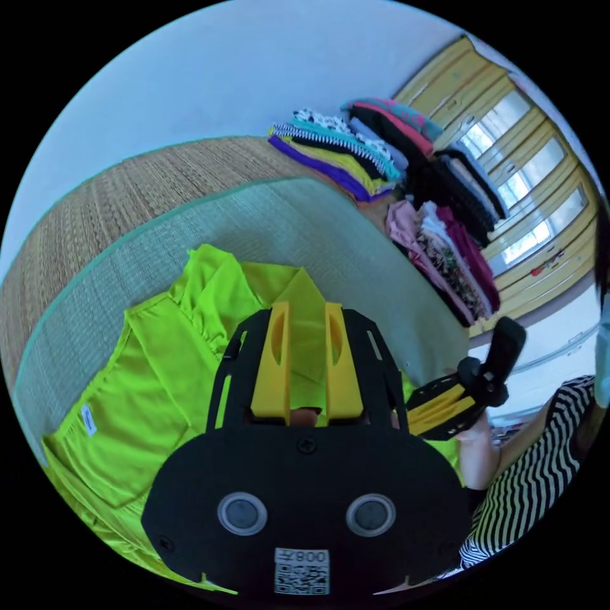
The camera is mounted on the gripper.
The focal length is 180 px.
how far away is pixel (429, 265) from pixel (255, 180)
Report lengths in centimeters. 55.1 centimeters
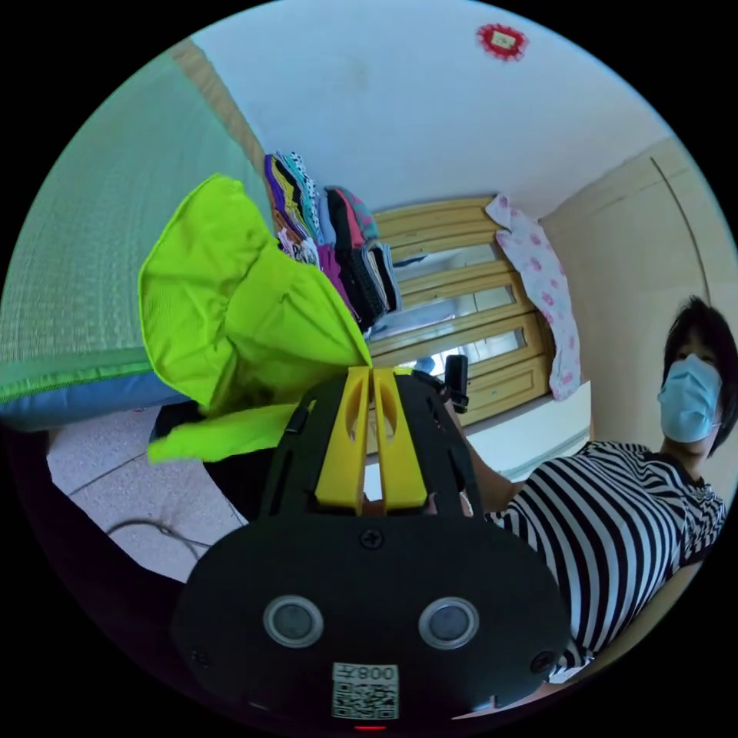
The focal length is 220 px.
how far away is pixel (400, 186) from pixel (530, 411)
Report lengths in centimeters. 213.1 centimeters
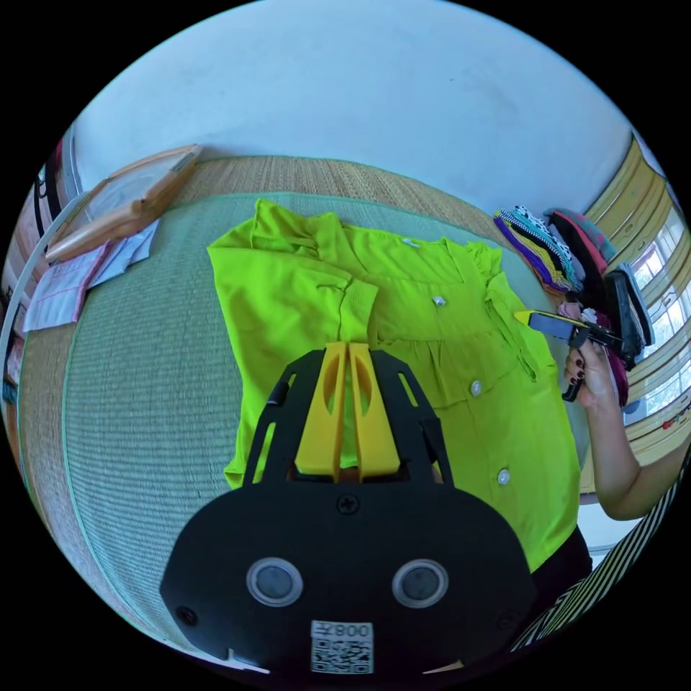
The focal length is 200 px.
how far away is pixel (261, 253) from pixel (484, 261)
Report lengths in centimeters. 46.4 centimeters
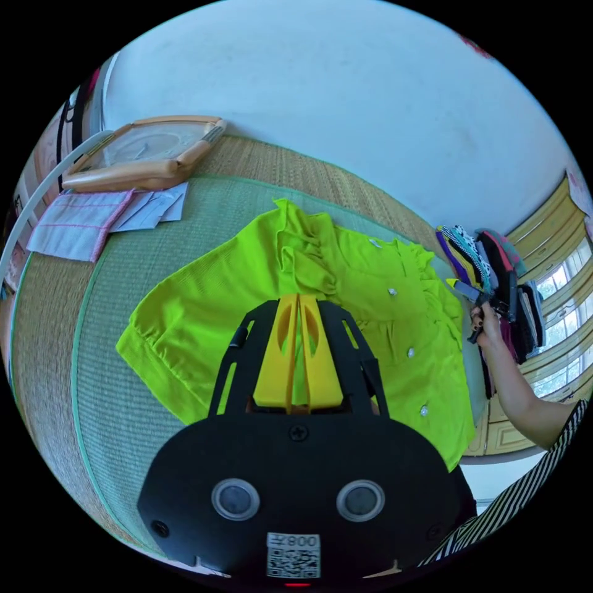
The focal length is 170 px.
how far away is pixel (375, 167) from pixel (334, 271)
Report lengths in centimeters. 61.1 centimeters
